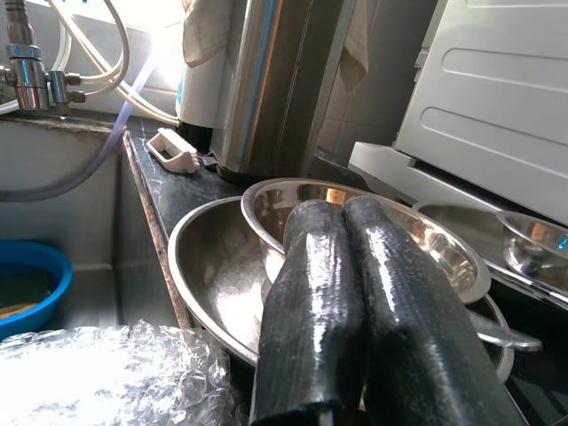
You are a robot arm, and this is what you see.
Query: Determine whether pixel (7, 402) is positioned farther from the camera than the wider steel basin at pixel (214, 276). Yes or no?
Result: no
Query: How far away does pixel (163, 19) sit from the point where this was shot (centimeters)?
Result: around 48 cm
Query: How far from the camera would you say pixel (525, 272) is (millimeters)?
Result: around 300 mm
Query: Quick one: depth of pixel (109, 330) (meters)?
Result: around 0.13 m
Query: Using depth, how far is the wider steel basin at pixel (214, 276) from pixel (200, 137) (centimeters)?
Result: around 29 cm
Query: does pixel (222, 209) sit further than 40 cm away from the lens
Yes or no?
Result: no
